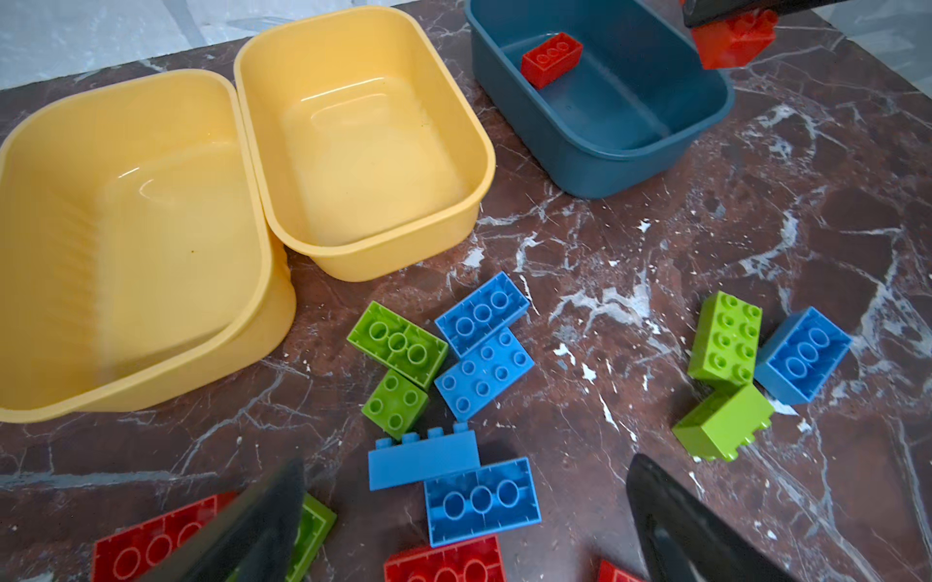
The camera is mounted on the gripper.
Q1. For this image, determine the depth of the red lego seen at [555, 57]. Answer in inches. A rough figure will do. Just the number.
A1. 14

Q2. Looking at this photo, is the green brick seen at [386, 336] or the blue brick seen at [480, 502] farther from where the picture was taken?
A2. green brick

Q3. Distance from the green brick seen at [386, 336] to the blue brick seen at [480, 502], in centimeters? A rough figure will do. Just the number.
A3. 11

